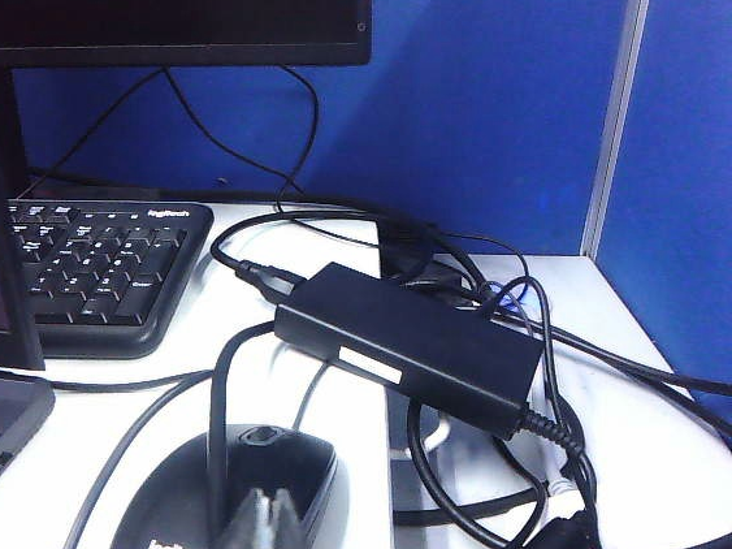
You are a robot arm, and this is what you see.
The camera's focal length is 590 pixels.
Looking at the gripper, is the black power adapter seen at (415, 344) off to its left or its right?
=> right
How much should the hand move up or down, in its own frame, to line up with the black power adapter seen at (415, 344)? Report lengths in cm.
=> down: 10.6
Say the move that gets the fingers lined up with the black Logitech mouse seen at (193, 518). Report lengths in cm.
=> left: 3.2 and down: 7.9
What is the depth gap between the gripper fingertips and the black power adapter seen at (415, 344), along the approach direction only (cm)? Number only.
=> 17.3
